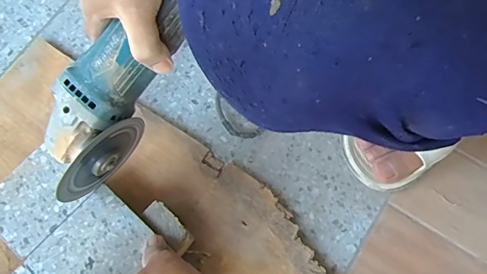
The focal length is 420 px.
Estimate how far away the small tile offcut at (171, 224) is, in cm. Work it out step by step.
Edges: (148, 206), (188, 248)
Physical size: about 6.2 cm
Apparent size = sqrt((188 - 148)^2 + (248 - 206)^2) = 58 px
Depth = focal length * physical size / apparent size = 420 * 6.2 / 58 = 44.9 cm
